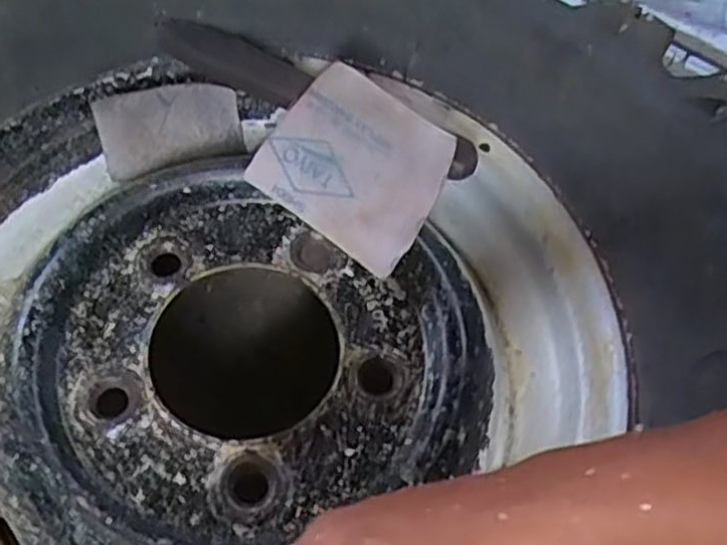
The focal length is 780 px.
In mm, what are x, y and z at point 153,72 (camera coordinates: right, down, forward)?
(-150, -142, 550)

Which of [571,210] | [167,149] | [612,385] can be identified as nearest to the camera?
[612,385]

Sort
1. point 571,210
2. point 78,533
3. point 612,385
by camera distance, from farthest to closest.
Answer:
point 571,210
point 612,385
point 78,533

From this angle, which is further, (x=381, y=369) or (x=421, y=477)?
(x=381, y=369)

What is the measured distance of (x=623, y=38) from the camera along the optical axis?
1.850ft

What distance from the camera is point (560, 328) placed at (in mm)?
484

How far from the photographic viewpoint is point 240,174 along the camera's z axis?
1.692ft

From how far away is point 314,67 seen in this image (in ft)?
1.852

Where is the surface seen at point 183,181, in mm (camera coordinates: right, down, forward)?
(-119, -60, 509)

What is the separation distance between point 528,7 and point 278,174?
0.229m

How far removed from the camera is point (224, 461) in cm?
43.4

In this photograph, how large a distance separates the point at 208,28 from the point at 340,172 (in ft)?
0.490

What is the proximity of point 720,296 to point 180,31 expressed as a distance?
0.390 metres

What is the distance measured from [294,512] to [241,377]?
0.776 feet

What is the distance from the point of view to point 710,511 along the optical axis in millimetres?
247

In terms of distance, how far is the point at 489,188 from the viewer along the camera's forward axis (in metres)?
0.533

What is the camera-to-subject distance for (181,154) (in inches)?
22.45

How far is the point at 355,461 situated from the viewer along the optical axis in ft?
1.440

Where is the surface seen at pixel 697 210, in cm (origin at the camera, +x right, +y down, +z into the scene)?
(20.0, -3.7, 47.1)

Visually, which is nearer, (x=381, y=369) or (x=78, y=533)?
(x=78, y=533)

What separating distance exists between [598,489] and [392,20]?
39.6cm

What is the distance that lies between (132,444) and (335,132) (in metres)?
0.232

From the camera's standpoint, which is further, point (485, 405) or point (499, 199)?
point (499, 199)
